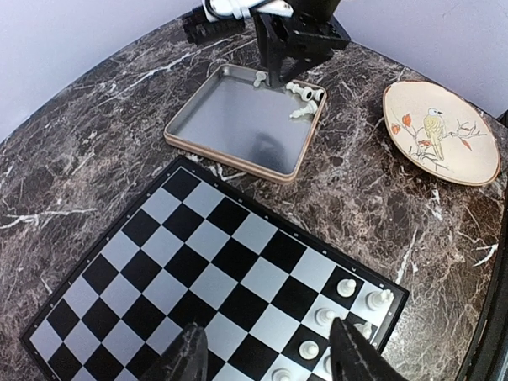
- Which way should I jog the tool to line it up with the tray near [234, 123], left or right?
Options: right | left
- left
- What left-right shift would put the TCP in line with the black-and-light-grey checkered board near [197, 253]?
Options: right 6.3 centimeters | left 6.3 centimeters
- left 6.3 centimeters
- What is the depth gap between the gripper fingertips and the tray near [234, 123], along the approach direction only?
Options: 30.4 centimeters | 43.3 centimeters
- 30.4 centimeters
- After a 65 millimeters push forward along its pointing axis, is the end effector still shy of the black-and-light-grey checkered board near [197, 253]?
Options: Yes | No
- Yes
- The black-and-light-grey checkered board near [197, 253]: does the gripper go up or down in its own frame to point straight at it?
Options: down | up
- down
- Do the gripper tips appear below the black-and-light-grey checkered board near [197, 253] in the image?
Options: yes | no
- yes
